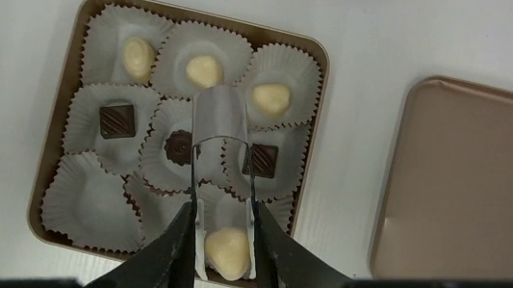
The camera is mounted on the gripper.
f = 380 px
To fit around the dark brown chocolate at (117, 122), the fingers should spread 2.6 centimetres.
The depth of the dark brown chocolate at (117, 122) is 29.9 centimetres.
Relative to the camera, the white paper cup at (117, 23) sits at a depth of 30.3 centimetres.
